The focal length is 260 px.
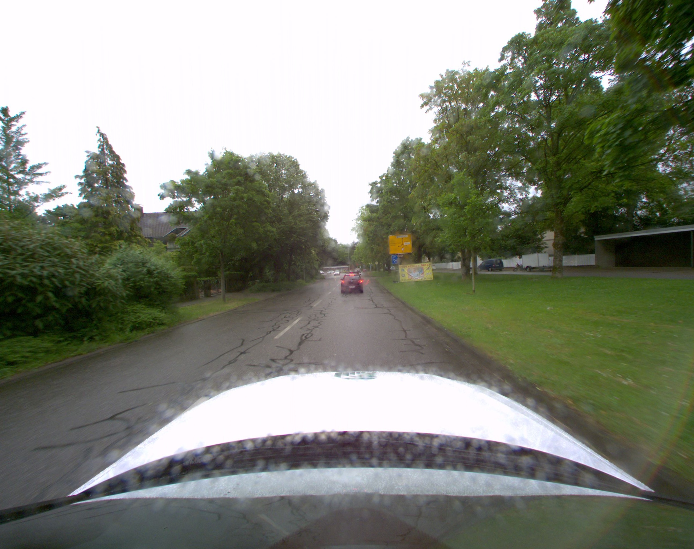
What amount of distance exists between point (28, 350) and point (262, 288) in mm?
19085

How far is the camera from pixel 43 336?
5.63 metres

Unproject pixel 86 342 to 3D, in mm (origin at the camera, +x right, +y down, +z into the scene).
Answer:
(-6510, 1682, 6367)

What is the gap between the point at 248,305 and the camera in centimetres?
1446

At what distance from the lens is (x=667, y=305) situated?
270 inches

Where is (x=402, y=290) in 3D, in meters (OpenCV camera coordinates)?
(3.44, 1.19, 17.53)

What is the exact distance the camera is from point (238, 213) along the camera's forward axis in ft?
42.6

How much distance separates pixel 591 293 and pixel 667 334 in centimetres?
633

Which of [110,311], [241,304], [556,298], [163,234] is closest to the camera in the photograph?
[110,311]

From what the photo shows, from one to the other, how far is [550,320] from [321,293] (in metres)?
15.5

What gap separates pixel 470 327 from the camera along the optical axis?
6.04 meters

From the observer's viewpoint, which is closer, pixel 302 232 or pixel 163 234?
pixel 302 232

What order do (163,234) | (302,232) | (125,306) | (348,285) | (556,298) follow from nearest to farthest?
(125,306) → (556,298) → (348,285) → (302,232) → (163,234)

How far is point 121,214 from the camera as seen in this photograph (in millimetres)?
18029

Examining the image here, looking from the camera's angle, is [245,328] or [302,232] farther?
[302,232]

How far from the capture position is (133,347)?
6.98 meters

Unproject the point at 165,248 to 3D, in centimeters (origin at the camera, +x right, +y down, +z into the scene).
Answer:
(-2422, -310, 3370)

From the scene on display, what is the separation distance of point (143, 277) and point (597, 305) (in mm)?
13765

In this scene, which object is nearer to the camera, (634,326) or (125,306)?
(634,326)

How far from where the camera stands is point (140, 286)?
833cm

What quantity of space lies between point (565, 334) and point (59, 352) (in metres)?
10.7

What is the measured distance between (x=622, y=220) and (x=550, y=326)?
33.4 meters

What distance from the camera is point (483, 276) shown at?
80.9 ft
